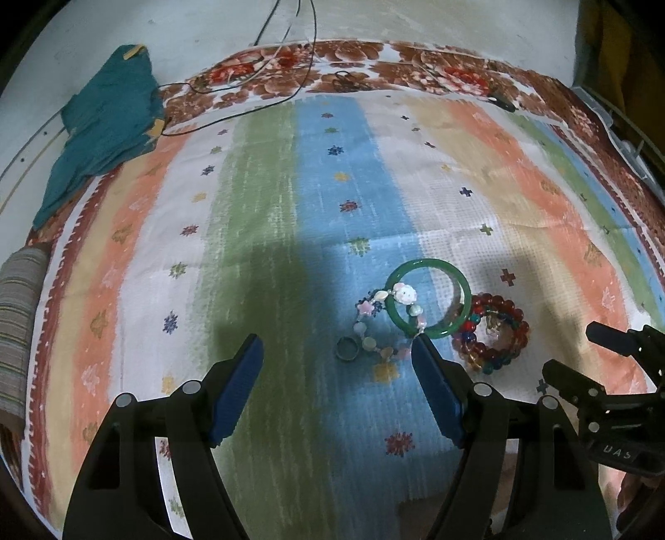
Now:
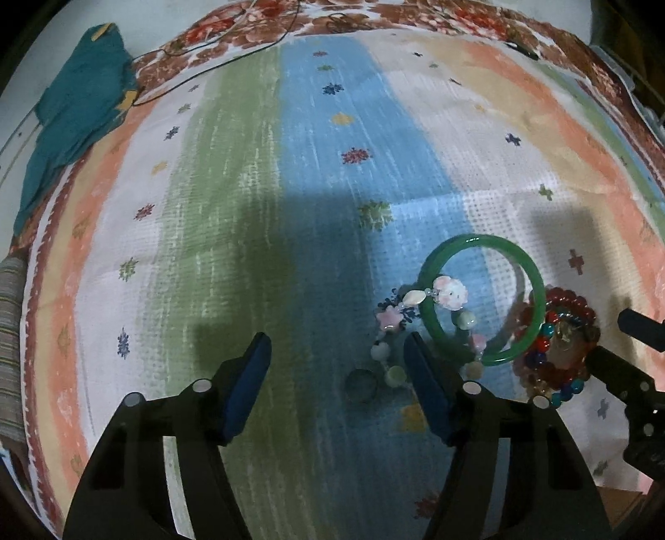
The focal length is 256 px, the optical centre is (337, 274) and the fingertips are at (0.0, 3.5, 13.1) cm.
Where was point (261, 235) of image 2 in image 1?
[285, 255]
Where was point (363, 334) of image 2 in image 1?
[349, 317]
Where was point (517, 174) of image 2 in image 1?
[464, 217]
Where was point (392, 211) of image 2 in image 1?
[370, 244]
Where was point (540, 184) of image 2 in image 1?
[482, 224]
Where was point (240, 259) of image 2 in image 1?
[270, 269]
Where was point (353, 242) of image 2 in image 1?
[344, 263]
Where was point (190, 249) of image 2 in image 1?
[230, 260]
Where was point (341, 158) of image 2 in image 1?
[339, 207]
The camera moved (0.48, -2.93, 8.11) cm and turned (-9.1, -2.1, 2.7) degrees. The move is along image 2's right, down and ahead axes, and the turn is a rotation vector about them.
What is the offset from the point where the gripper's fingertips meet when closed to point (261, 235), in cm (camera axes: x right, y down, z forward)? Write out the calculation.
Same point in image 1: (285, 255)
Lens distortion: small
With the camera's turn undone = (285, 255) rotated by (9.1, 2.1, -2.7) degrees = (292, 216)
Shift in x = 292 - 261 = 31 px
Pixels from centre = 292 - 337 = -45 px
Depth = (focal length * move right - pixels from centre * move ahead) / shift = (256 * 0.48 - (-45) * 8.11) / 31 = (122.88 - (-364.95)) / 31 = 487.83 / 31 = 15.7 cm
Right of the camera: about -4.8 cm
Down from the camera: about -2.5 cm
Offset = (right, down, depth) - fingertips = (-4.8, -2.5, 15.7) - (0.0, 3.5, 13.1) = (-4.8, -6.0, 2.6) cm
Between the fingers? no
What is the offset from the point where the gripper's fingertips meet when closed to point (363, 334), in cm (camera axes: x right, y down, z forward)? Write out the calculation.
Same point in image 1: (349, 317)
Lens distortion: small
With the camera's turn undone = (349, 317) rotated by (9.1, 2.1, -2.7) degrees = (359, 275)
Shift in y = 275 - 334 = -59 px
Pixels from centre = 275 - 274 = 1 px
Depth = (focal length * move down - pixels from centre * move ahead) / shift = (256 * (-2.93) - 1 * 8.11) / (-59) = (-750.08 - 8.11) / (-59) = -758.19 / (-59) = 12.9 cm
Right of the camera = (x - centre x) * depth / focal length = (363 - 337) * 12.9 / 256 = 1.3 cm
Down from the camera = (y - centre y) * depth / focal length = (334 - 274) * 12.9 / 256 = 3.0 cm
Offset = (right, down, depth) - fingertips = (1.3, 3.0, 12.9) - (0.0, 3.5, 13.1) = (1.3, -0.5, -0.2) cm
Between the fingers? yes
